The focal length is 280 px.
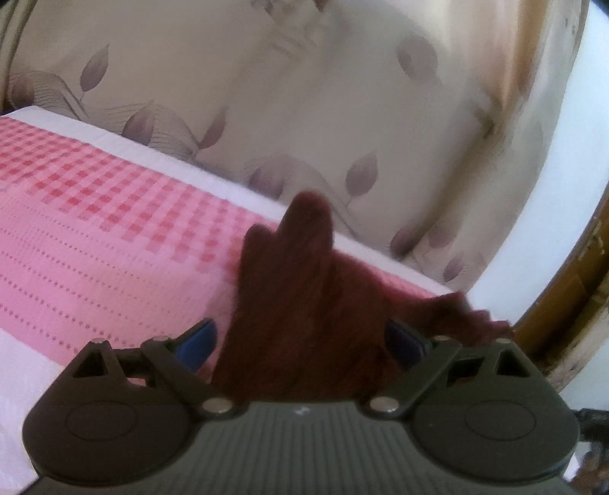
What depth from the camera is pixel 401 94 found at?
38.1 cm

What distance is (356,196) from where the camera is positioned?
0.473 metres

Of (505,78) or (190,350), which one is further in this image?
(505,78)

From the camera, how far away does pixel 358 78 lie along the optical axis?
1.203 ft

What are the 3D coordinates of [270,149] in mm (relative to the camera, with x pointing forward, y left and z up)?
(415, 51, 163)

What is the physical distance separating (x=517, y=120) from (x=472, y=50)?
160mm

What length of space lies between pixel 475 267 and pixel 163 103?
28.13 inches

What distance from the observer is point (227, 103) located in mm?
379

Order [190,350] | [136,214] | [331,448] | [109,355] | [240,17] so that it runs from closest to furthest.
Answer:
1. [331,448]
2. [109,355]
3. [190,350]
4. [136,214]
5. [240,17]

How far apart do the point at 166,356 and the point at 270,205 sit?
37.0 cm

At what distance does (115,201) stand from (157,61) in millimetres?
281

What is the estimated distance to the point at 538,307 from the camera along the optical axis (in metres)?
0.740

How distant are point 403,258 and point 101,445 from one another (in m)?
0.552

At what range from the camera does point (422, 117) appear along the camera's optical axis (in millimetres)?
403

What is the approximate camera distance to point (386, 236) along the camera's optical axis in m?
0.516

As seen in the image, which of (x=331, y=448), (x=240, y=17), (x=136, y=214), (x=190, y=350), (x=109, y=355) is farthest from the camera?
(x=240, y=17)

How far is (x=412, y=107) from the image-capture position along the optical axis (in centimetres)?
39.3

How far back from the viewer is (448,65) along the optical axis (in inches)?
13.77

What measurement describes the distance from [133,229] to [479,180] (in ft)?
1.763

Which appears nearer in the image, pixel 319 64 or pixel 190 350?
pixel 190 350

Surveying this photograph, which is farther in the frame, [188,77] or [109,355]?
[188,77]

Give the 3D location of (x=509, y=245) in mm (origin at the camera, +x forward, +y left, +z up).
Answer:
(580, -519, 26)

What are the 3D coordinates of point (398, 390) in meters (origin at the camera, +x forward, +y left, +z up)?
(0.065, -0.025, -0.035)
